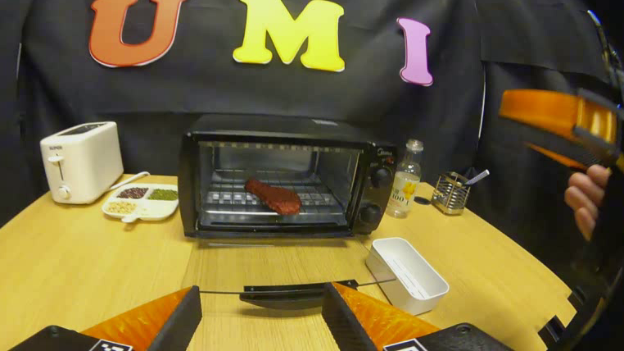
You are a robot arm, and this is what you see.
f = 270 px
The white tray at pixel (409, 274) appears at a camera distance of 14.5 inches.
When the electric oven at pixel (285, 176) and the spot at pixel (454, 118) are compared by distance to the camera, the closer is the electric oven at pixel (285, 176).
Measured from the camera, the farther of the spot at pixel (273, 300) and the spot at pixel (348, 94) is the spot at pixel (348, 94).
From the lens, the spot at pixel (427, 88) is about 32.7 inches away.
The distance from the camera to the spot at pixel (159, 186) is 20.5 inches.
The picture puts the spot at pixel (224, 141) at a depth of 13.0 inches.
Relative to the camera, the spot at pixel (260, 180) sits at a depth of 21.5 inches.
